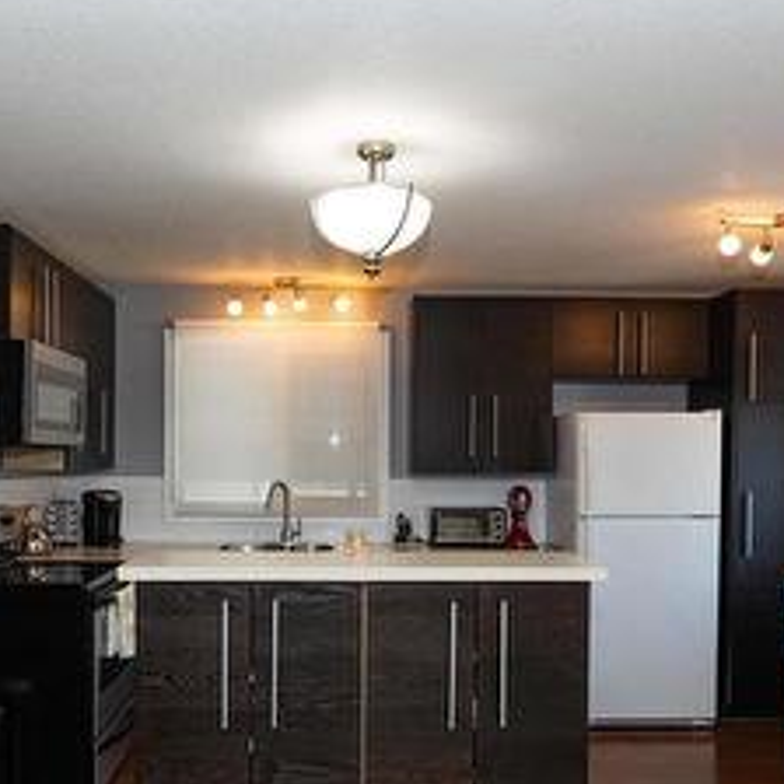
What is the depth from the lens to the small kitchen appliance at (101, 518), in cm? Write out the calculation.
Opposite edges: (101, 487), (101, 548)
True size across the view ≈ 33.9 cm
Size in the image = 548 − 487 = 61 px
Focal length ≈ 1040 px
Depth = focal length × true size ÷ size in the image = 1040 × 33.9 ÷ 61 = 578.0 cm
